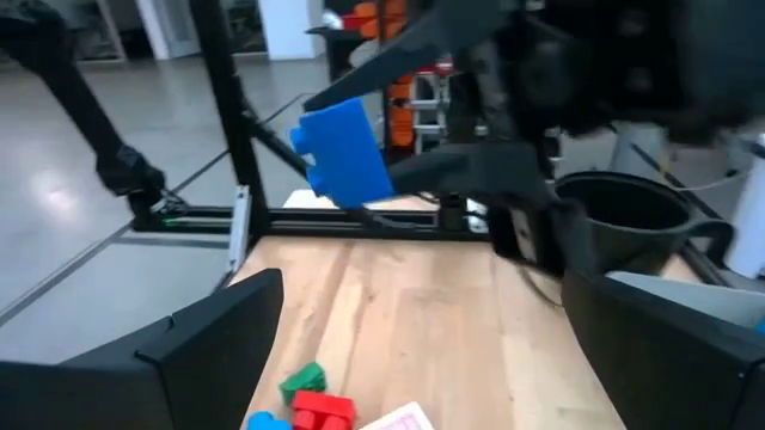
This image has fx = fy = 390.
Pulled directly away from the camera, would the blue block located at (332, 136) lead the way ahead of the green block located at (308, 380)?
no
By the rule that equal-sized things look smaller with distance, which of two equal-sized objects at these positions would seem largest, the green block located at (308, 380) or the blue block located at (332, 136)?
the blue block
